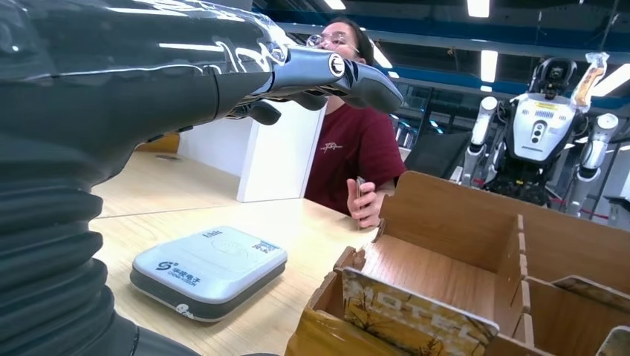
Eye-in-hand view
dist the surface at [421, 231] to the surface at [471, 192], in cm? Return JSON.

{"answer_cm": 5.0}

